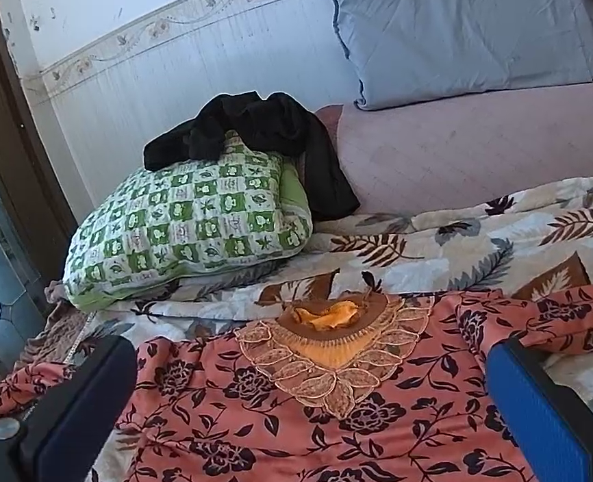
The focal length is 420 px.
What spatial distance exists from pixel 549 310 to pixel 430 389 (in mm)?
174

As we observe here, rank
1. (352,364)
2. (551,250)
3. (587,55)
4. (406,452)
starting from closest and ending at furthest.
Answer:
1. (406,452)
2. (352,364)
3. (551,250)
4. (587,55)

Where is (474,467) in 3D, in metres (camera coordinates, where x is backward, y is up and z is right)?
(-0.340, -0.223, 0.170)

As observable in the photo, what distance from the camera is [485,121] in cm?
73.4

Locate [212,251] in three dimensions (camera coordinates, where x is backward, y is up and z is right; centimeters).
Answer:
(-73.6, -2.0, -14.8)

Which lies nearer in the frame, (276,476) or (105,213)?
(276,476)

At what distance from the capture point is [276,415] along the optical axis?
1.540 ft

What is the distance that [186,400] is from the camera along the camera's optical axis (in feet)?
1.705

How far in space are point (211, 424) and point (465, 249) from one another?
0.477 meters

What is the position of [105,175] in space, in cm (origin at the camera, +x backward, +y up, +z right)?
(-130.0, 21.1, -64.4)

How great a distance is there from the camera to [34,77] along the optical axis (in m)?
1.119

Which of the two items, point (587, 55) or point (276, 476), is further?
point (587, 55)

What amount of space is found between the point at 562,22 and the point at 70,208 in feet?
4.956

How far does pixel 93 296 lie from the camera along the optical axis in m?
0.759

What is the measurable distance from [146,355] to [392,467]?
1.301ft

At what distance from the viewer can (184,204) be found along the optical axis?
0.745 metres

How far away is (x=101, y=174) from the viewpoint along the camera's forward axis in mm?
1304

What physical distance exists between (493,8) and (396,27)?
0.716 feet

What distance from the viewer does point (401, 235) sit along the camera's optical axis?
2.544ft

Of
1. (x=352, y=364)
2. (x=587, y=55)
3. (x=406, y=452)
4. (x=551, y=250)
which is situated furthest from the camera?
(x=587, y=55)

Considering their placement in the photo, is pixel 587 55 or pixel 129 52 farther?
pixel 129 52

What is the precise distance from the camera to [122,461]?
45.0cm

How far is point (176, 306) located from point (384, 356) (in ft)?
1.268
